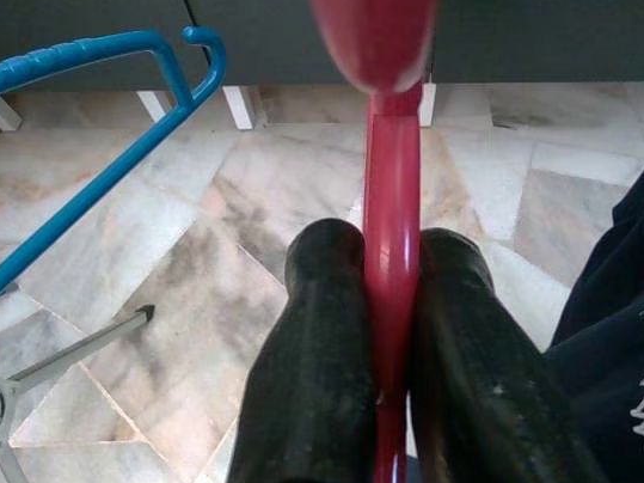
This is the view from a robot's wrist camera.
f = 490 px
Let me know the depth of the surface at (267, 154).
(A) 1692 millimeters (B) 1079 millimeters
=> B
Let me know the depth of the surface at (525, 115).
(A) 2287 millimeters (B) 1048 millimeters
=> B
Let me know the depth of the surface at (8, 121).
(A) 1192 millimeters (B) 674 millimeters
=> A
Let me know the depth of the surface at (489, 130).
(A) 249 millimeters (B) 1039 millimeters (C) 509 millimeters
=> B
